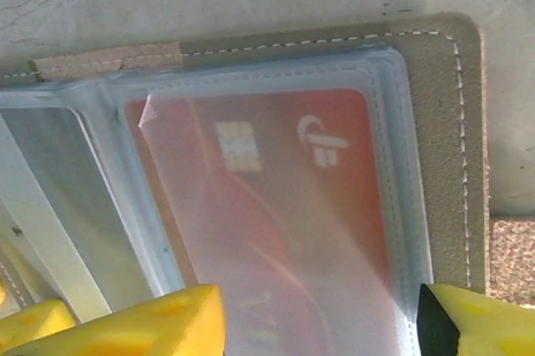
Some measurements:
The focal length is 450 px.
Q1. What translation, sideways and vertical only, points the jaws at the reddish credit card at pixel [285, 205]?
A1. To aim the arm at the reddish credit card at pixel [285, 205], jog it 8 mm to the left and 17 mm up.

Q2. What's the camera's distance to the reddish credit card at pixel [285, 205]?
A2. The distance from the camera to the reddish credit card at pixel [285, 205] is 96 mm.

